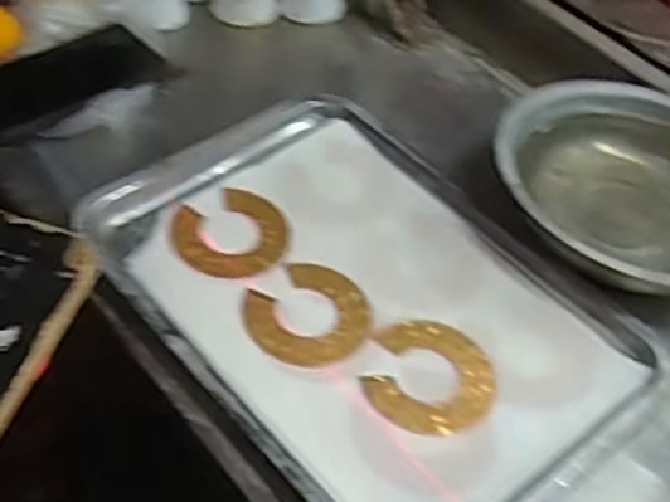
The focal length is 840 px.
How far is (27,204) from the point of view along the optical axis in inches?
22.74

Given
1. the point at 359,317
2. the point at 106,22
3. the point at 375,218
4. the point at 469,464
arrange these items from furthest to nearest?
the point at 106,22 → the point at 375,218 → the point at 359,317 → the point at 469,464

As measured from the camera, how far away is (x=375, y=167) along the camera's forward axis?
2.110 feet

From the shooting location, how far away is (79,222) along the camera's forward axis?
0.555 m

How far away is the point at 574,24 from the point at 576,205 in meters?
0.213

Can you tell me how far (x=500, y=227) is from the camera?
0.616 meters

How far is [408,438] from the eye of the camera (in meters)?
0.502

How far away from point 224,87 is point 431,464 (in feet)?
1.456

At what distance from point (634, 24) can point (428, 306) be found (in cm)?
37.7

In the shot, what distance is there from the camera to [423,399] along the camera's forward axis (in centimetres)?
51.8

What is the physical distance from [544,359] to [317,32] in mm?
404

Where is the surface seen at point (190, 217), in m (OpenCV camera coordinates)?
(-0.103, -0.024, 0.595)

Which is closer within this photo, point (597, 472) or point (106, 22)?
point (597, 472)

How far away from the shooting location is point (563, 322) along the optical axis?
1.862 ft

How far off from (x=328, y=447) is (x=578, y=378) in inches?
6.61

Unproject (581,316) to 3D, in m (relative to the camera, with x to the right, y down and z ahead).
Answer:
(0.161, 0.044, 0.571)

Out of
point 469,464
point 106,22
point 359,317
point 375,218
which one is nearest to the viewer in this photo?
point 469,464

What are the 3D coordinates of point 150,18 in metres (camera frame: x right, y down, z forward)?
(-0.160, -0.201, 0.729)

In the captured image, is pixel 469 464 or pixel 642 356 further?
pixel 642 356

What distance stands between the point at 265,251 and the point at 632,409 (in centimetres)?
25.6

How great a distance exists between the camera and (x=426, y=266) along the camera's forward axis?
0.586m

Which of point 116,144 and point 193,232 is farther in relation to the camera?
point 116,144

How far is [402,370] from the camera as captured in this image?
0.528m
